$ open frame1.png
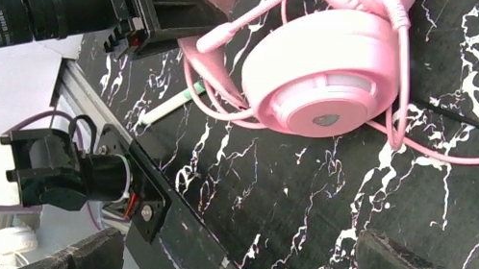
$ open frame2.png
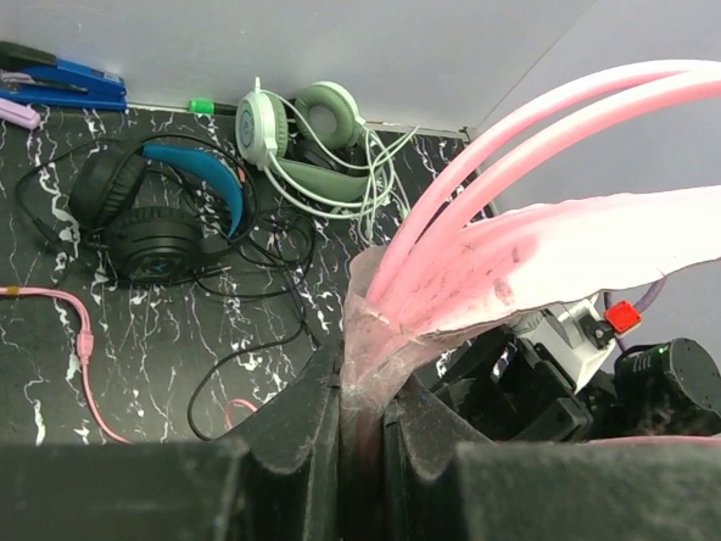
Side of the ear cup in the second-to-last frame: right.
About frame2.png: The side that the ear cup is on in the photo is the left.
